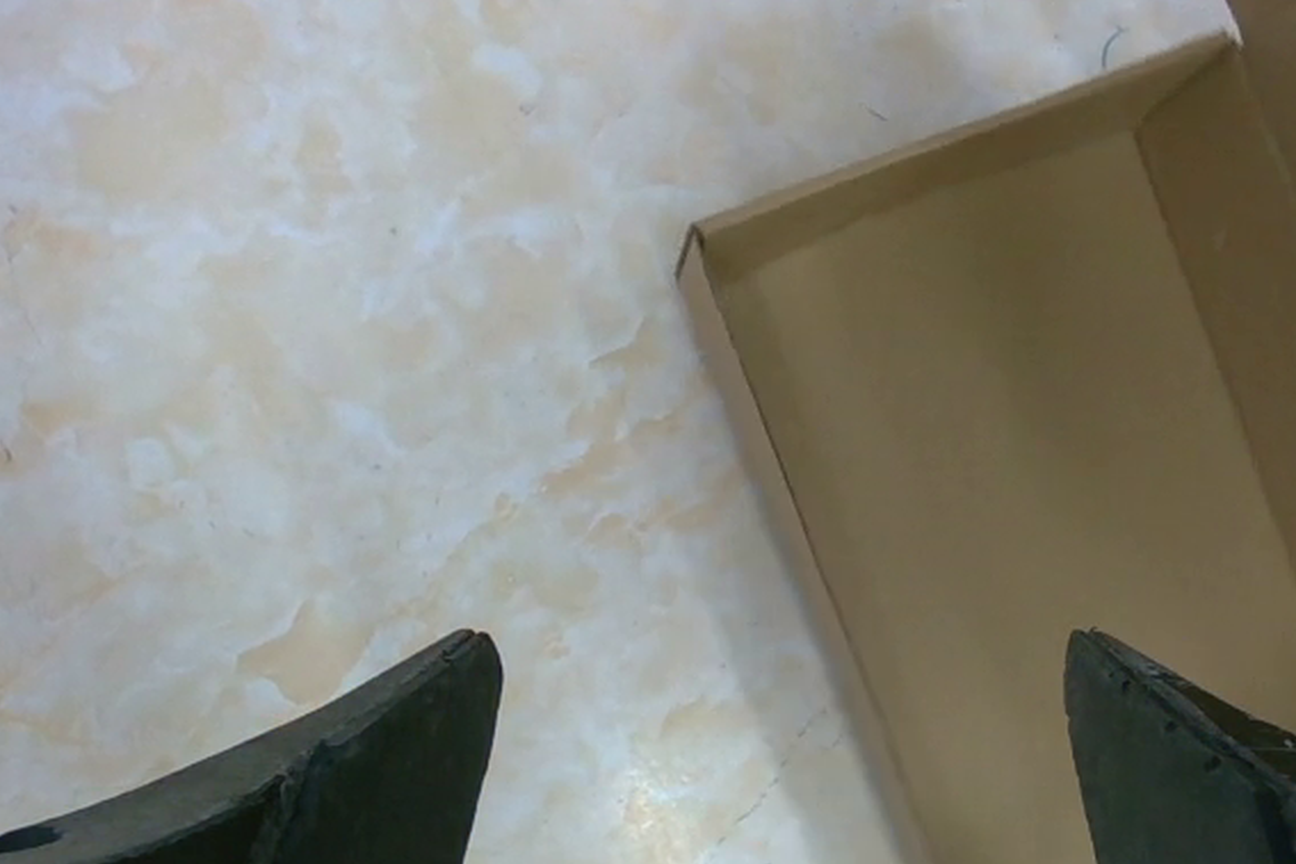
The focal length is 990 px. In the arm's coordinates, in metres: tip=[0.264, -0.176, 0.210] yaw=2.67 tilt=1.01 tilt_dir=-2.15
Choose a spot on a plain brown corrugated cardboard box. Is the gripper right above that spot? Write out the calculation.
Plain brown corrugated cardboard box: pixel (1221, 365)
Spot straight below the gripper: (685, 658)
Error right in the picture ~ 0.202 m
Error up in the picture ~ 0.111 m
Picture right, in the arm's axes = (cos(yaw), sin(yaw)) = (cos(2.67), sin(2.67)) = (-0.891, 0.454)
Picture up, in the arm's axes = (-sin(yaw), cos(yaw)) = (-0.454, -0.891)
Move = error right * picture right + error up * picture up = 0.202 * (-0.891, 0.454) + 0.111 * (-0.454, -0.891) = (-0.230, -0.007) m
Goal = tip + move = (0.264, -0.176) + (-0.230, -0.007) = (0.034, -0.183) m
Distance to move = sqrt((-0.230)**2 + (-0.007)**2) = 0.230 m
Lined up (within 0.02 m)? 0.230 >= 0.02, so no
